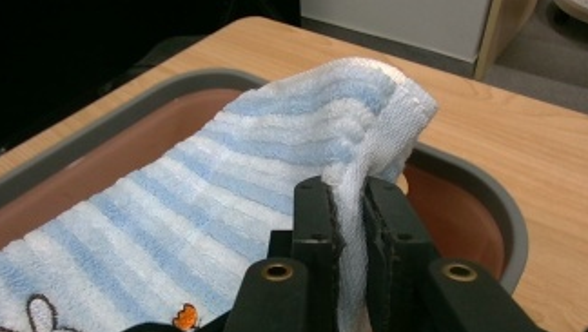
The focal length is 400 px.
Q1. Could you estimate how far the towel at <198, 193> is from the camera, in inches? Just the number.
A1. 5.9

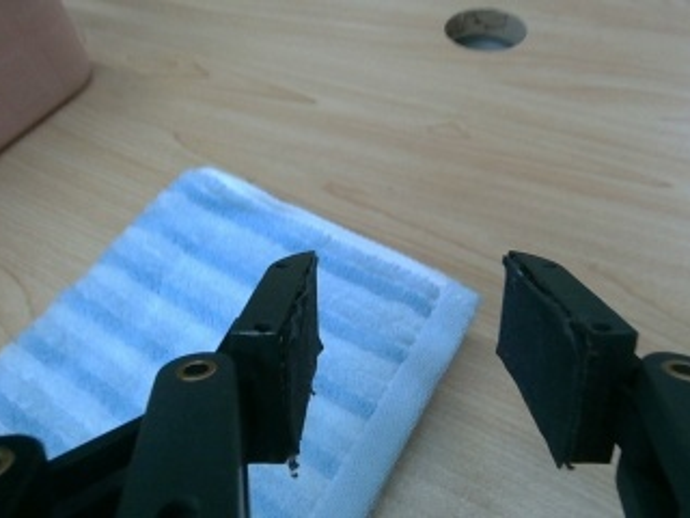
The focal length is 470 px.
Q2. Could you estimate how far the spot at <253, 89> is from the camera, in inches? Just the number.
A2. 10.4

